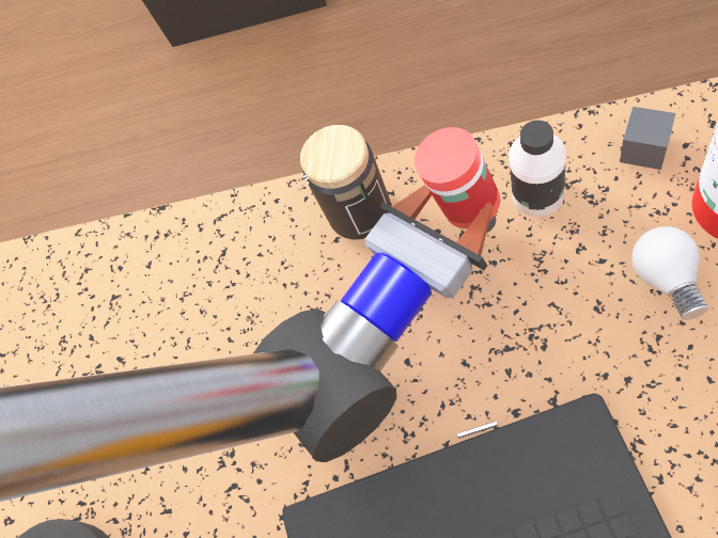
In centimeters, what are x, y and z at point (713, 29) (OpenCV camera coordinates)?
(78.0, -52.8, 163.4)

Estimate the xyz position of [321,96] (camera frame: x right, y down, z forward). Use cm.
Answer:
(-9.3, -42.2, 180.6)

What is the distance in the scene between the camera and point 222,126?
1.84 metres

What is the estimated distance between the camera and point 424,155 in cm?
65.9

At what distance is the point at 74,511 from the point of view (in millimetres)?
747

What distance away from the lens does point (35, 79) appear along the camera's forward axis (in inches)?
81.38

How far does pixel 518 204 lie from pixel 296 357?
29.3cm

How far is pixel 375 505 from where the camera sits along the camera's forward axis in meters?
0.67

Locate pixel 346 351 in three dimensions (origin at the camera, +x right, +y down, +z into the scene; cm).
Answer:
(-1.1, 7.3, 64.8)

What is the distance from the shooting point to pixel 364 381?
63.2 centimetres

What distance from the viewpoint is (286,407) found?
60.4 centimetres

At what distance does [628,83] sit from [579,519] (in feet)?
4.07

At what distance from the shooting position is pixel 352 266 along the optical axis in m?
0.79

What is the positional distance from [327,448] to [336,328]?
10.6 centimetres

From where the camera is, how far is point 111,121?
1.93 meters

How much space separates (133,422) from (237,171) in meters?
1.31
